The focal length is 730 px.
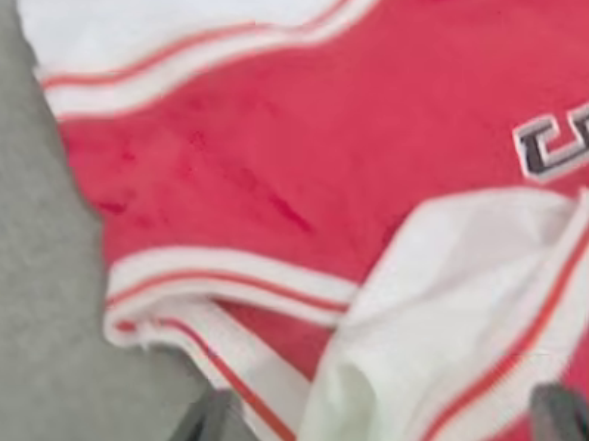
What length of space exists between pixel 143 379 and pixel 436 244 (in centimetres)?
9.4

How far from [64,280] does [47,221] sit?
0.074 feet

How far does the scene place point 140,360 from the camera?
0.210m

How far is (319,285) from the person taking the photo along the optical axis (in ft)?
0.712

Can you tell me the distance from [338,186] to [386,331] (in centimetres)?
6.8

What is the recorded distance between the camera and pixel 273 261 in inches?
8.68

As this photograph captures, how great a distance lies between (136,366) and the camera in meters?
0.208

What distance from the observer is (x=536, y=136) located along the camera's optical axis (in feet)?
0.880

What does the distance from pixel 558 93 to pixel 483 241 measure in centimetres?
9.6

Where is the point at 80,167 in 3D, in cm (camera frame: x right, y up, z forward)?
(-6.7, 1.6, 24.4)

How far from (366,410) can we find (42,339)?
0.096 m

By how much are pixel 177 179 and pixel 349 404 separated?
0.320 ft

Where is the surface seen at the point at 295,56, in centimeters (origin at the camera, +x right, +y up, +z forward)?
(0.1, 5.8, 27.1)

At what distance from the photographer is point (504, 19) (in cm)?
30.5

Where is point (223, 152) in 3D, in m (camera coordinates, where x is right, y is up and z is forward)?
(-0.022, 0.022, 0.245)

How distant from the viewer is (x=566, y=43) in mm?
301

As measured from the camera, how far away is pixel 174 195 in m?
0.231

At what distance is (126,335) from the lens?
21.3 centimetres
